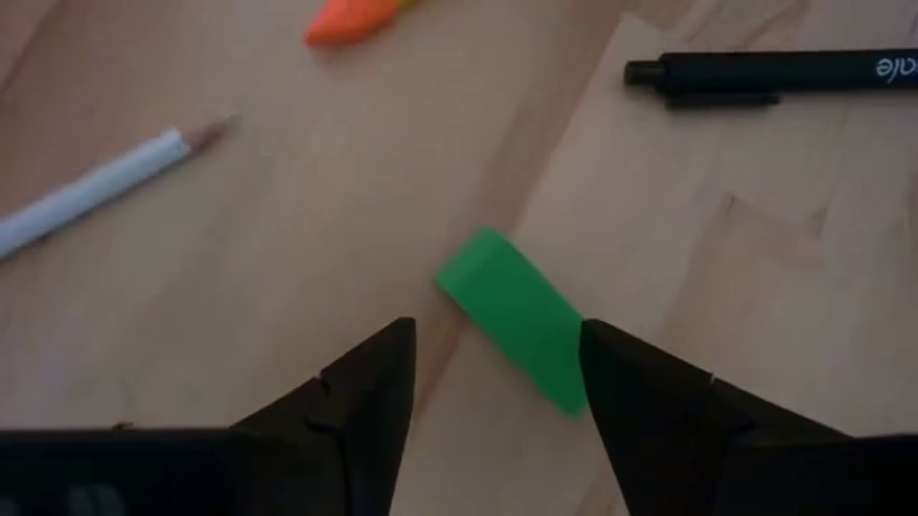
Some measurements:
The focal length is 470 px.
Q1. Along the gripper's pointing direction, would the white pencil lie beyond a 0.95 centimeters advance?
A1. yes

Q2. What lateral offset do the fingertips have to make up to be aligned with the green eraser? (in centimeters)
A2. 0.5 centimeters to the right

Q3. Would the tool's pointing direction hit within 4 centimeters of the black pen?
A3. no

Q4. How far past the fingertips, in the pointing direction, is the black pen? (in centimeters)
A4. 4.6 centimeters

